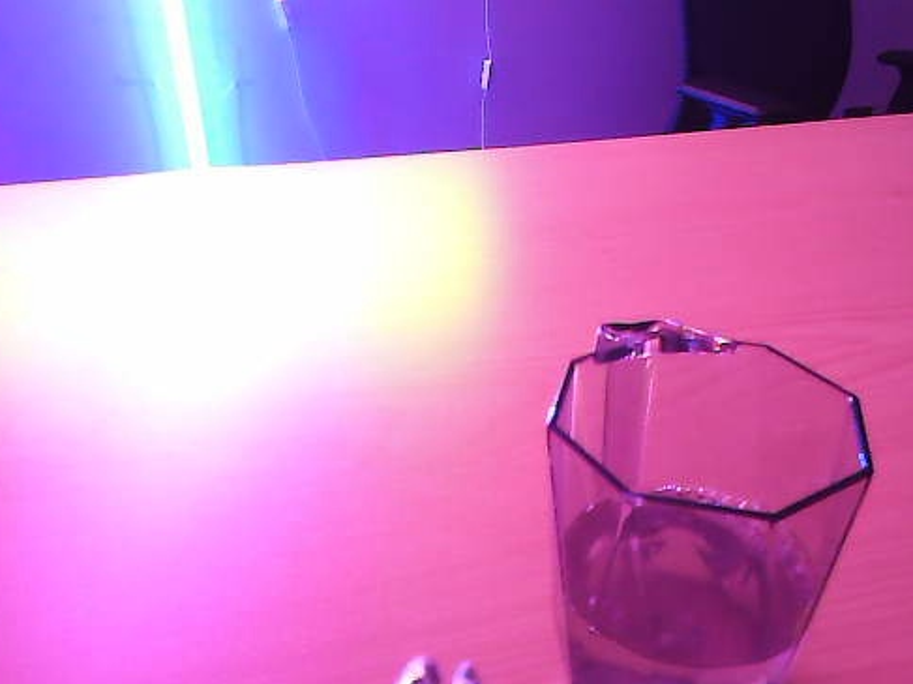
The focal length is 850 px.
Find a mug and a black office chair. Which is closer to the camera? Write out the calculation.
Mug: pixel (709, 542), depth ~ 18.8 cm
Black office chair: pixel (763, 10), depth ~ 163.9 cm
Depths: 18.8 < 163.9
Closer to the camera: mug
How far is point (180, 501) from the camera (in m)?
0.338
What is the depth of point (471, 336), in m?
0.458
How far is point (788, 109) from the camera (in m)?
1.385
